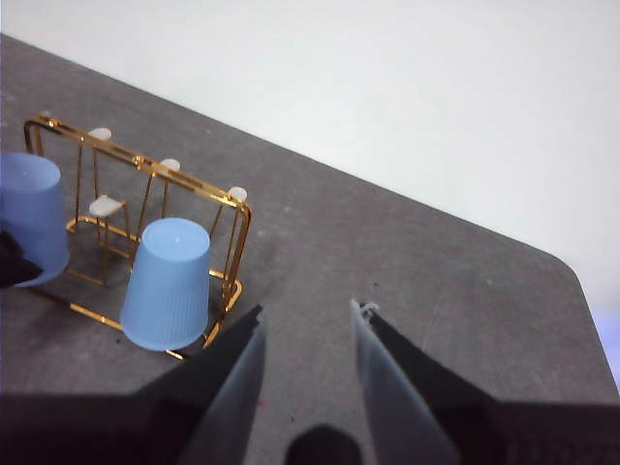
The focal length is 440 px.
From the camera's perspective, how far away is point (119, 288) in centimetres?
49.4

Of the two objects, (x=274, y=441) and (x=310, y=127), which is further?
(x=310, y=127)

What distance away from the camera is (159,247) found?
359mm

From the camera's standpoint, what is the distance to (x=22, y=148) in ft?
2.017

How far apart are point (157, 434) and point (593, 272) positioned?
0.985 m

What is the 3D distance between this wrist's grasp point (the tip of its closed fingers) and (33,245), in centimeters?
33.0

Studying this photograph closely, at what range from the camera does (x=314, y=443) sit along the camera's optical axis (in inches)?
16.80

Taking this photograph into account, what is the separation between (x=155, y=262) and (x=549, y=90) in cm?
65.1

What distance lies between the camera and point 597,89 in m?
0.676

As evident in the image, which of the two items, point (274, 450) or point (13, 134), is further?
point (13, 134)

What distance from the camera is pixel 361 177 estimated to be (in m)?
0.856

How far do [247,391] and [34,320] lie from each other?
1.393ft

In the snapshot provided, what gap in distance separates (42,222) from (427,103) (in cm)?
60.5

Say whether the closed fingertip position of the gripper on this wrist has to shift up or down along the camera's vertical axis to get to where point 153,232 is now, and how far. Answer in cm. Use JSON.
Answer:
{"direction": "up", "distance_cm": 2.5}

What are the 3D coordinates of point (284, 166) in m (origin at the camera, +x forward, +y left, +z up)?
(0.797, 0.061, 0.119)

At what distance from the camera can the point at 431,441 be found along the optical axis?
0.077 meters

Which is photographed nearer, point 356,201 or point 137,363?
point 137,363

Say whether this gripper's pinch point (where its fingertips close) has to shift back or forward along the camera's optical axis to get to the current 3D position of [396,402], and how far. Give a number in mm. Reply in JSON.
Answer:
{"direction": "back", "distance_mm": 40}

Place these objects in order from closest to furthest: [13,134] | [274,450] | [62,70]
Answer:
1. [274,450]
2. [13,134]
3. [62,70]

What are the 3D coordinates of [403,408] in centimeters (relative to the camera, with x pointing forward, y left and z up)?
(9.0, -1.8, -3.6)

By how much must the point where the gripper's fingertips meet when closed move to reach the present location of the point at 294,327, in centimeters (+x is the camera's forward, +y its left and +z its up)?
(39.4, 2.8, -9.1)

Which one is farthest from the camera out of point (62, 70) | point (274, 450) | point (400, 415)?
point (62, 70)

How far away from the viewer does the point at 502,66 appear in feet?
2.259

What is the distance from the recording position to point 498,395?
0.544 meters

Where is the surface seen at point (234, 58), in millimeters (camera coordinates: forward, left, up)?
(780, 148, 307)

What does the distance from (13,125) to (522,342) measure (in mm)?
809

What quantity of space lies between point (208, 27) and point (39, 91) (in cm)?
30.2
